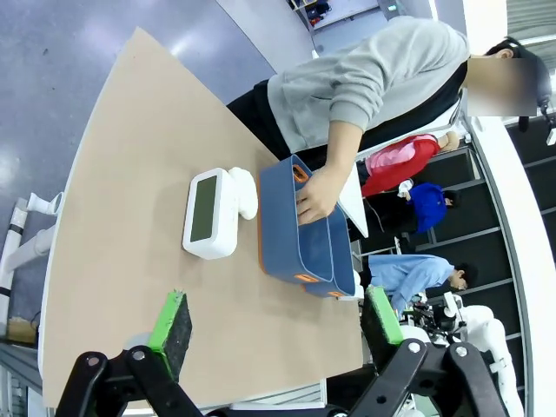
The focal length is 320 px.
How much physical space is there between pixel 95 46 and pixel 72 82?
29.7cm

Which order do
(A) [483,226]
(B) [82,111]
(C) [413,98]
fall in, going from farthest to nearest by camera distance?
(A) [483,226] > (B) [82,111] > (C) [413,98]

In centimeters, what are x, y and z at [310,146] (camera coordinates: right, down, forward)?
(9.8, -20.0, 92.4)

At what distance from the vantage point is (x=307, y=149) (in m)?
0.966

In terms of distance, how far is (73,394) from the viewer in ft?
0.221

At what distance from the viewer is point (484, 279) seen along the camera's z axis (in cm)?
381.1

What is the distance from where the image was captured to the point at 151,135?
0.458 meters

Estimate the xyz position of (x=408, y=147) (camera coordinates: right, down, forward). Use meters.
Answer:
(1.096, -0.551, 2.444)

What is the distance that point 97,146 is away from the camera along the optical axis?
1.190 ft

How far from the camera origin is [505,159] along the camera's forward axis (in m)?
3.986

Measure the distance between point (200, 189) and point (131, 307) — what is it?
8.58 inches

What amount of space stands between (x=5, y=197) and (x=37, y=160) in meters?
0.209

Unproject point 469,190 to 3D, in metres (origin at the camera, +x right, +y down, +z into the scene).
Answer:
(3.096, -0.363, 4.429)

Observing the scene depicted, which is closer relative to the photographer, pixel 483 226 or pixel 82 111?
pixel 82 111

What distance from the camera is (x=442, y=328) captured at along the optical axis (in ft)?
2.857

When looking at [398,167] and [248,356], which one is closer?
[248,356]

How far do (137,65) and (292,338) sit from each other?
0.647m

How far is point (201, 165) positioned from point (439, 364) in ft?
1.721

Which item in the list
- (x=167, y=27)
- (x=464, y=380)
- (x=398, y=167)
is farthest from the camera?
(x=398, y=167)

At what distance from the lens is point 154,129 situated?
0.466 m

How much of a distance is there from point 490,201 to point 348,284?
449.7 cm

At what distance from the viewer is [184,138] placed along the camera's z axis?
0.532m

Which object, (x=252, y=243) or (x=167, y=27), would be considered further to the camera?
(x=167, y=27)
